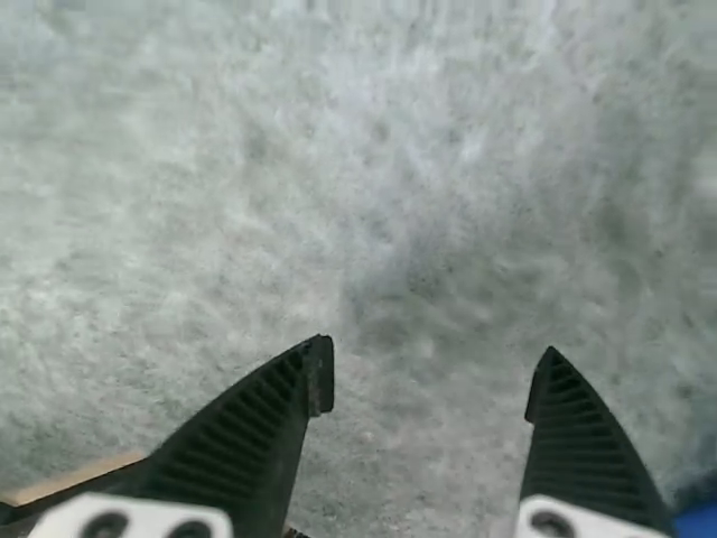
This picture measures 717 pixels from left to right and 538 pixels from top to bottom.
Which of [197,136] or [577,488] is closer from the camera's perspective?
[577,488]

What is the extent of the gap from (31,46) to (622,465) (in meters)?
0.138

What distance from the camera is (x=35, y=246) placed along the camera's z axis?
0.124m

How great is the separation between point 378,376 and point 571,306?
5.4 cm

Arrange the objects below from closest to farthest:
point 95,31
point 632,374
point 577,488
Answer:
point 577,488 → point 95,31 → point 632,374

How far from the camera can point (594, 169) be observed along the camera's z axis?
113 millimetres

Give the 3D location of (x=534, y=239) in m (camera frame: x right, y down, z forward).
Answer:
(0.039, -0.007, 0.120)

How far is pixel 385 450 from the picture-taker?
14.8 cm

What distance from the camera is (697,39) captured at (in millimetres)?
101

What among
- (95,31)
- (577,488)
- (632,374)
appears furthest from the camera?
(632,374)

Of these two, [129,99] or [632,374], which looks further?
[632,374]

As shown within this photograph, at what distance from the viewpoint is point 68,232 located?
0.122 m

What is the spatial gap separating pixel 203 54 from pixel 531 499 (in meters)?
0.102

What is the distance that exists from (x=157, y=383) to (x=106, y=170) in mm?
60

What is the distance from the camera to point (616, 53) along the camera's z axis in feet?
0.336

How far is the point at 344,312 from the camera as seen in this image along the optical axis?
0.130m

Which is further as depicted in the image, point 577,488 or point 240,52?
point 240,52

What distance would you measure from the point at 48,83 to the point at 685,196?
0.141 meters

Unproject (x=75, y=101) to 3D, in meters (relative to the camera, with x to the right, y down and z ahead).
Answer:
(-0.063, -0.036, 0.108)

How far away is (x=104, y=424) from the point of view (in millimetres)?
147

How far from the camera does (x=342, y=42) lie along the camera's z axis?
0.336ft

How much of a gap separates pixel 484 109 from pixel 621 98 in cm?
2.8

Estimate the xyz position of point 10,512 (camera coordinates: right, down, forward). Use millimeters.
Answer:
(-118, 80, 164)
